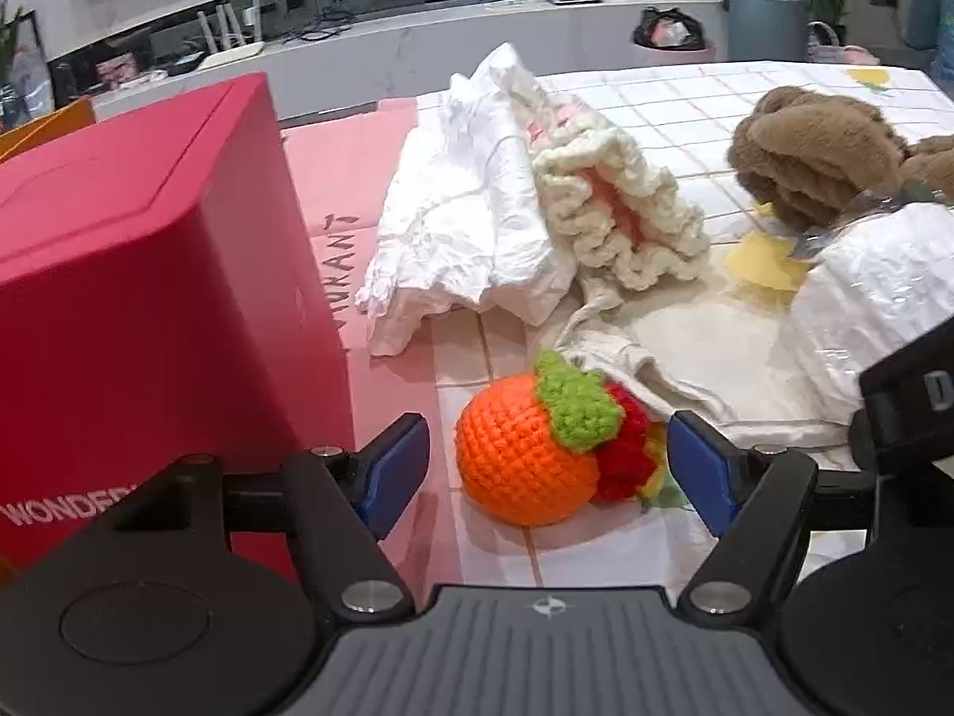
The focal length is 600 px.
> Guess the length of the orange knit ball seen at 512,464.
1.7 in
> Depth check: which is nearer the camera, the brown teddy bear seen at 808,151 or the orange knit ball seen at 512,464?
the orange knit ball
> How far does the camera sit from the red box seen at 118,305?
3.5 in
